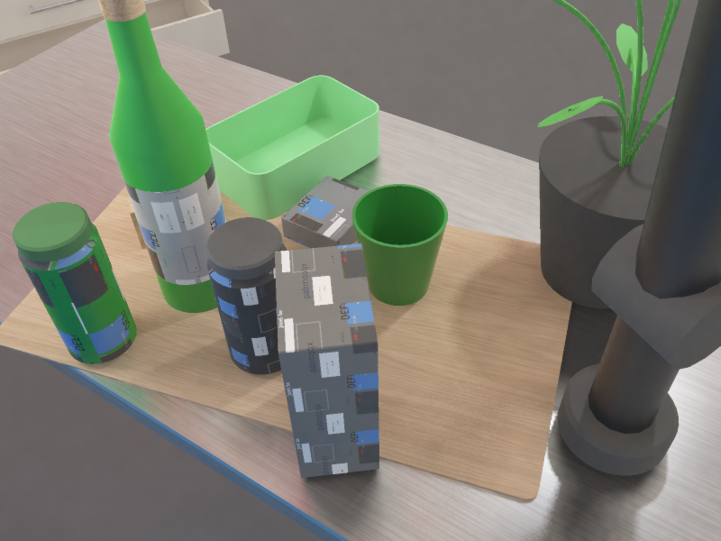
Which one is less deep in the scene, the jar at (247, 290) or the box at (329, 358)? the box
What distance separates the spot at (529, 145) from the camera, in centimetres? approximately 204.8 cm
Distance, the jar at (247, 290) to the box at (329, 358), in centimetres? approximately 12.1 cm
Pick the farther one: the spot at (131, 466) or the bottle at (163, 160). the spot at (131, 466)
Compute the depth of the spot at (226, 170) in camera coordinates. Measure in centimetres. approximately 75.8 cm
